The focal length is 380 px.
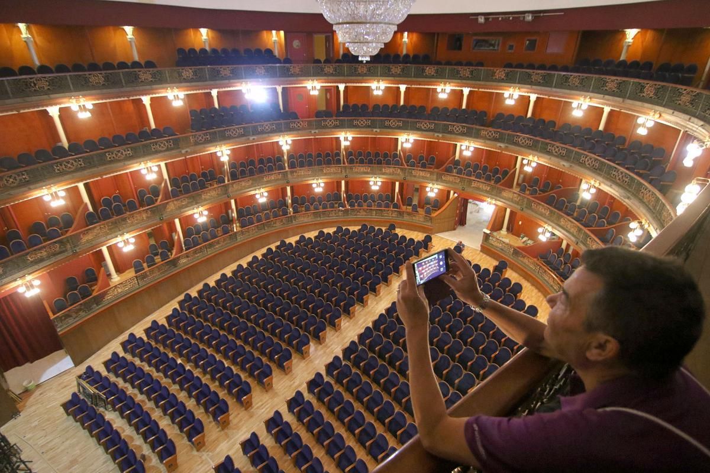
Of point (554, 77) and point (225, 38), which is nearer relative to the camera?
point (554, 77)

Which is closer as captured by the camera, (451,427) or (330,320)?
(451,427)

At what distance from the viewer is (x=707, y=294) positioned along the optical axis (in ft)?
10.6

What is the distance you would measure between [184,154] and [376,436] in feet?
46.0

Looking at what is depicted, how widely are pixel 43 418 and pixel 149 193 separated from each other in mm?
9451

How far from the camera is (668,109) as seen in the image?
11844mm

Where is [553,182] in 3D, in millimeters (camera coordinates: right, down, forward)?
(9563, -2580, 18406)

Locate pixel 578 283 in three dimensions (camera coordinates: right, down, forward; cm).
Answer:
(74, 16, 127)

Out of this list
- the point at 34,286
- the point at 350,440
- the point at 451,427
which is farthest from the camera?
the point at 34,286

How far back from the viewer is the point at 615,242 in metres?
13.0

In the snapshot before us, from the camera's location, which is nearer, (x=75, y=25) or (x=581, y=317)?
(x=581, y=317)

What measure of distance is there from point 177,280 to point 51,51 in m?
10.1

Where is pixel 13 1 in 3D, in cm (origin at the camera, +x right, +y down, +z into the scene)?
(-1064, -732, 1190)

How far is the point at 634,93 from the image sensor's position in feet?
43.6

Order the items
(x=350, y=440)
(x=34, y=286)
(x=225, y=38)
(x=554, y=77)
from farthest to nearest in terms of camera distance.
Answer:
(x=225, y=38)
(x=554, y=77)
(x=34, y=286)
(x=350, y=440)

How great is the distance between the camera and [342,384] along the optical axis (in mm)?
11398

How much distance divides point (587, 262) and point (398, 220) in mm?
19473

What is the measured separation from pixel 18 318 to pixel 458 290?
1698 cm

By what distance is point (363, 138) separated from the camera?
75.2 ft

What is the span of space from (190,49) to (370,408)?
17.6m

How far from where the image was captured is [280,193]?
869 inches

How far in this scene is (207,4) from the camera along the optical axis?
16.2 metres

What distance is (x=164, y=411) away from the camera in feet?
36.6
